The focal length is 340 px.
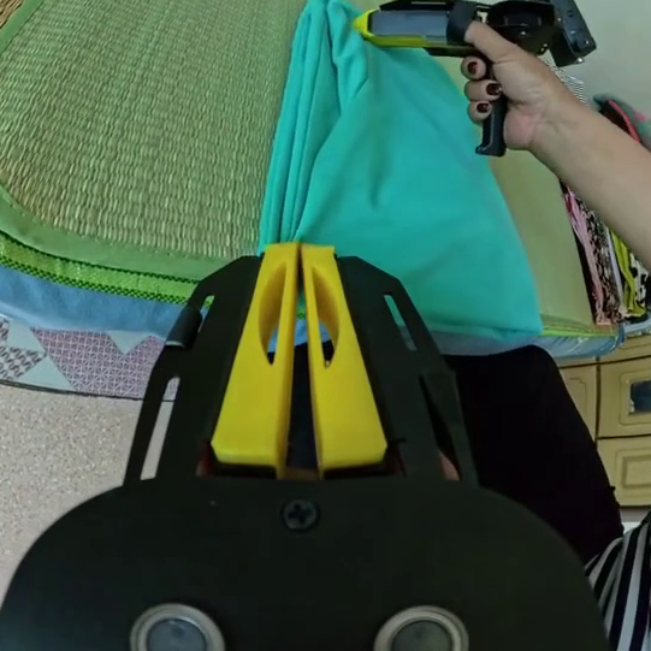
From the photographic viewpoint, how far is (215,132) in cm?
21.2

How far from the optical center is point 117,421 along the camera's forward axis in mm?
671

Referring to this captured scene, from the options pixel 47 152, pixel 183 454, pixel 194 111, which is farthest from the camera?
pixel 194 111

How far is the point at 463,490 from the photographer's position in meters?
0.057

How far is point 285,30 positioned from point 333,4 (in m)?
0.064

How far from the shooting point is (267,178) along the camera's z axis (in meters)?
0.217

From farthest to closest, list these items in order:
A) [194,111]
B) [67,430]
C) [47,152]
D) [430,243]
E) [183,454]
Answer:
1. [67,430]
2. [430,243]
3. [194,111]
4. [47,152]
5. [183,454]

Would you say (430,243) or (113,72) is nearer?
(113,72)

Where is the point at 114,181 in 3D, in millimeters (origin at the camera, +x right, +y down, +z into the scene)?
(-127, -82, 165)

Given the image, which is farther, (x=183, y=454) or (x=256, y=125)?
(x=256, y=125)

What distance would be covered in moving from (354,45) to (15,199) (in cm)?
32.6

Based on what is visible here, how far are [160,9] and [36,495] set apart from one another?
91.6 centimetres

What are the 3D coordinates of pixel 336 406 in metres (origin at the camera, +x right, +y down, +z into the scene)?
(0.003, 0.018, 0.076)

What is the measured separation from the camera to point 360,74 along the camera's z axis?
0.827ft

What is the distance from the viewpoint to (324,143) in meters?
0.232

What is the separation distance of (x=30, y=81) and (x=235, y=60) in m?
0.174

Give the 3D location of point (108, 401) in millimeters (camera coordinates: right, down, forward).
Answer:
(-476, 190, 663)

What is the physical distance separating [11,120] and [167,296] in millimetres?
151

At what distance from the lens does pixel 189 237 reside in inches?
7.66

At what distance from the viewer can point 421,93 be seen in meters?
0.328

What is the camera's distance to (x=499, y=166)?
21.28 inches

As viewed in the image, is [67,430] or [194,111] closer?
[194,111]

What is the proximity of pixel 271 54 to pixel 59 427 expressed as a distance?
0.804 meters
